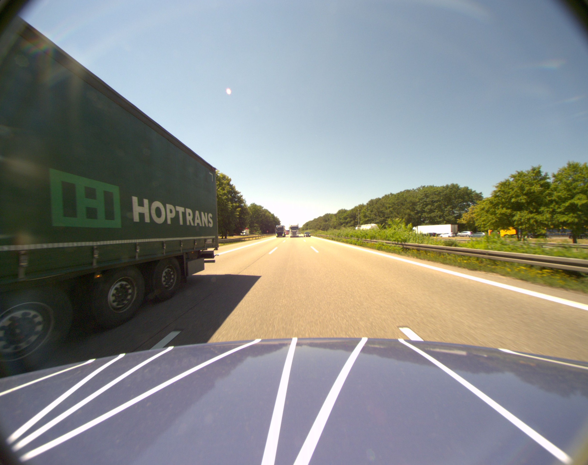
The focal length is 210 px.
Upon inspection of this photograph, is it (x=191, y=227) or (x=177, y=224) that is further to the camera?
(x=191, y=227)

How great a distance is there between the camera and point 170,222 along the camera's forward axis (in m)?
4.91

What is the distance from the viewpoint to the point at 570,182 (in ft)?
87.4

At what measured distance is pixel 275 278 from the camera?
24.1 feet

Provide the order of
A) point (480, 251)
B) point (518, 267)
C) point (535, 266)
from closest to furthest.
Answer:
point (535, 266), point (518, 267), point (480, 251)

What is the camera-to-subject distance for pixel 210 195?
24.0 feet

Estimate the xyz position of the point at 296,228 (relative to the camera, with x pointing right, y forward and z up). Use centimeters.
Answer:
(35, 5743, 179)

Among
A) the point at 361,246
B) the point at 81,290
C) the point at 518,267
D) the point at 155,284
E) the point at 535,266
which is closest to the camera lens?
the point at 81,290

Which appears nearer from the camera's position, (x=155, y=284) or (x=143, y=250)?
(x=143, y=250)

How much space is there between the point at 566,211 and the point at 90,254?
44.1 metres

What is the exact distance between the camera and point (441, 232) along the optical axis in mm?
69568

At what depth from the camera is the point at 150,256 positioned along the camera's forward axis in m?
4.17

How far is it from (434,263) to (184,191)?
1044 cm

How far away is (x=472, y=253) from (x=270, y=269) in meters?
7.95

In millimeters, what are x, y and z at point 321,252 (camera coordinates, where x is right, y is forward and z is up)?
(2003, 15776, -1323)

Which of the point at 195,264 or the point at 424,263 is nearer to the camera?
the point at 195,264

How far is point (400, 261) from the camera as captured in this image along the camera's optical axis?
10.3 m

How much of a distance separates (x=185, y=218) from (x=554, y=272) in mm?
9739

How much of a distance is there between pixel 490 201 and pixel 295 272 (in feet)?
121

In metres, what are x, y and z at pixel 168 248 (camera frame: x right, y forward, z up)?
(-2.91, 4.75, -0.31)

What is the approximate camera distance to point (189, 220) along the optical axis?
225 inches

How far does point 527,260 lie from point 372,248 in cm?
1101

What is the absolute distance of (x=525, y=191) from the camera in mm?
27074
